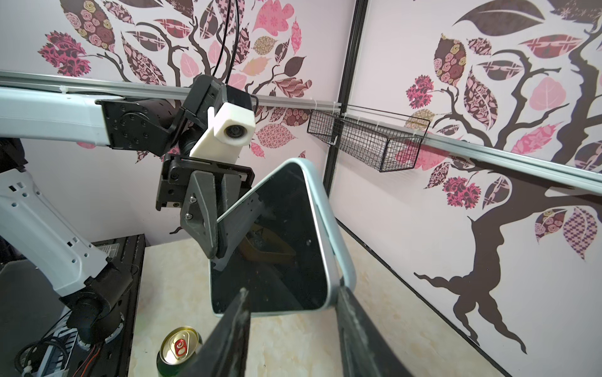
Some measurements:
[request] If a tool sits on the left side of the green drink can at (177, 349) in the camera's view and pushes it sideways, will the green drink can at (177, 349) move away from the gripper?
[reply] no
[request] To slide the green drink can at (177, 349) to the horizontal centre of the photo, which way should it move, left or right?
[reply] right
